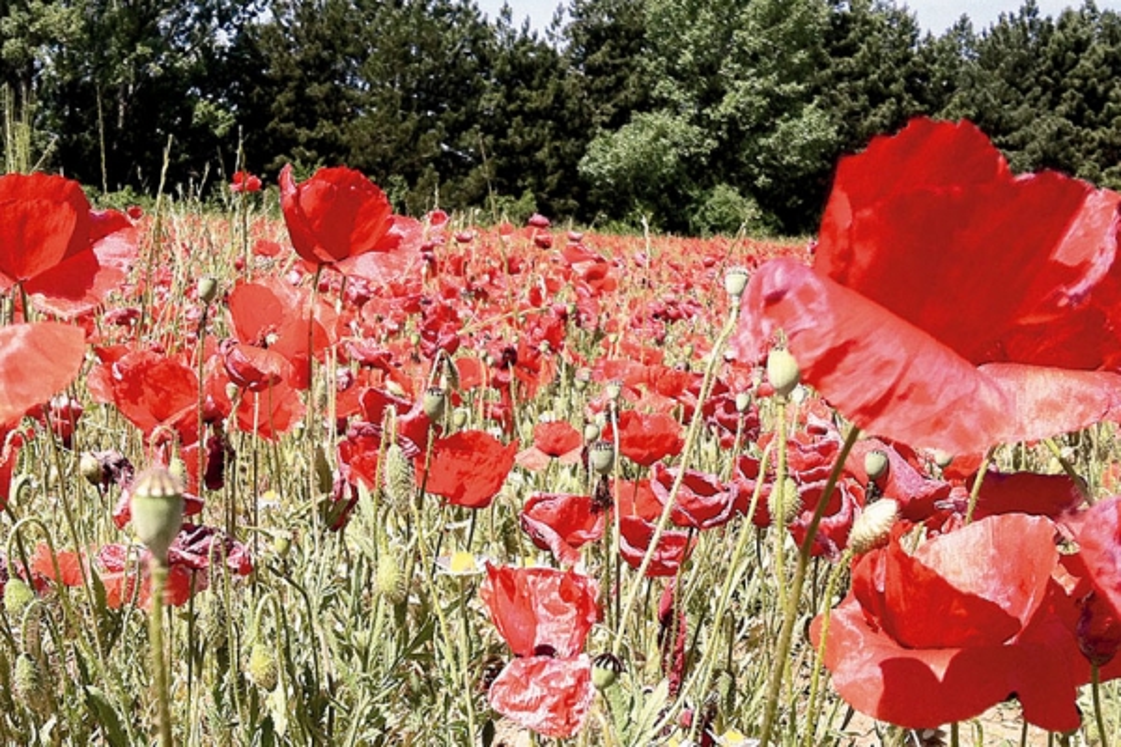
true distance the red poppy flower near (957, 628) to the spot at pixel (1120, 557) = 4cm
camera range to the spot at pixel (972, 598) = 38cm
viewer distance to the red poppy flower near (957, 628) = 38cm
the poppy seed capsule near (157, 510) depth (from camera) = 35cm
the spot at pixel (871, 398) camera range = 34cm
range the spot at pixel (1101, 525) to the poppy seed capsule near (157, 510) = 21cm
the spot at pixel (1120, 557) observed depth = 38cm
